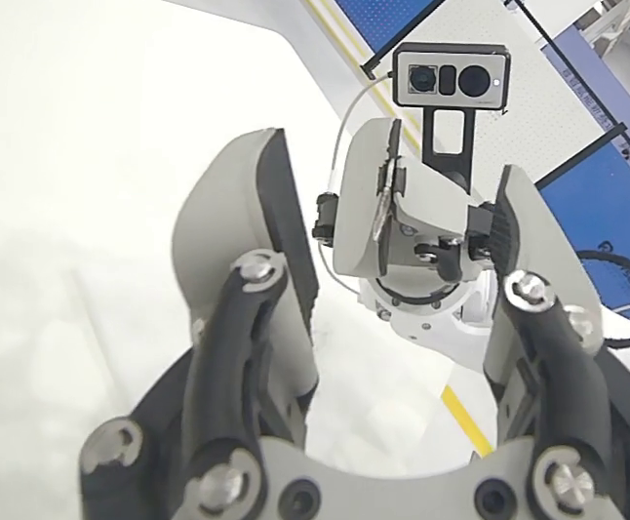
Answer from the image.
The z-distance from the camera to the point at [622, 143] is 2.61 m.
The depth of the point at [327, 138] is 0.70 m.
Measured in 3D, the distance from the point at [347, 59] to the point at [169, 47] is 2.93 m.
Of the two, the point at [23, 275] and the point at [169, 47], the farther is the point at [169, 47].
In this image, the depth of the point at [540, 171] is roughly 2.87 m.
The distance from the camera to the point at [347, 59] is 3.18 m.
